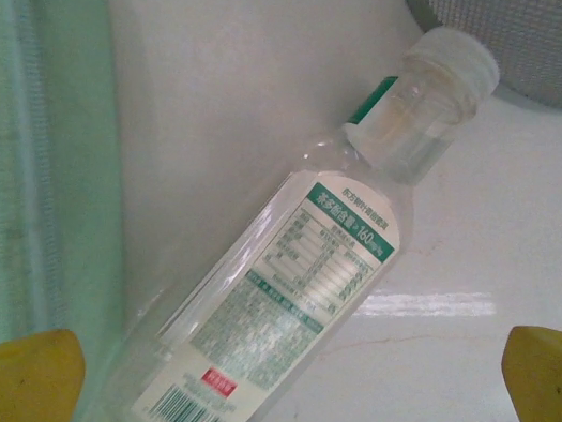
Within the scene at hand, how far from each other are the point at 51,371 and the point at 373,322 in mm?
175

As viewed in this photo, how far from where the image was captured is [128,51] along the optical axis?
191mm

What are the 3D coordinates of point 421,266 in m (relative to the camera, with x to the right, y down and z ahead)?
(0.075, 0.029, 0.226)

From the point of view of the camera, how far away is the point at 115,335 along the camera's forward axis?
190 mm

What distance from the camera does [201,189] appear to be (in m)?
0.206

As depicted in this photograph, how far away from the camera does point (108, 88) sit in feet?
0.584

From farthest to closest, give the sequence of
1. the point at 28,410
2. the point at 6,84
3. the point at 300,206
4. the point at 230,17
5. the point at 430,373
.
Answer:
the point at 430,373
the point at 230,17
the point at 300,206
the point at 6,84
the point at 28,410

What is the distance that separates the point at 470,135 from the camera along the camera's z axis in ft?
0.709

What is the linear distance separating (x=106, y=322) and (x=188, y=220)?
59 mm

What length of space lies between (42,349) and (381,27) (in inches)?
7.58

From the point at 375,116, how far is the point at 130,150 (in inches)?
4.49

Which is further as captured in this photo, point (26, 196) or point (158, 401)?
point (158, 401)

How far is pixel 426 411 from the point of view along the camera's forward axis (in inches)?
9.53

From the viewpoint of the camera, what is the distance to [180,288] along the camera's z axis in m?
0.214

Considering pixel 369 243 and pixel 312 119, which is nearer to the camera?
pixel 369 243

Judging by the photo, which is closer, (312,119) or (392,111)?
(392,111)

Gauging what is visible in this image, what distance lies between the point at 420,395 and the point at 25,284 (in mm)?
211

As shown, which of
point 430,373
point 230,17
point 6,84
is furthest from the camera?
point 430,373

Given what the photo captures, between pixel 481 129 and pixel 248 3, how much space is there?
0.133 metres

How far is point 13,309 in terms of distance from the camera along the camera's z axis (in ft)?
0.380

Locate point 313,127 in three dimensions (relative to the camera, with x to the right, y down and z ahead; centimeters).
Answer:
(1.6, -4.1, 20.7)

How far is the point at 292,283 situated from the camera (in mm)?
153

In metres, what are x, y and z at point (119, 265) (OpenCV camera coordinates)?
(-0.075, 0.025, 0.197)
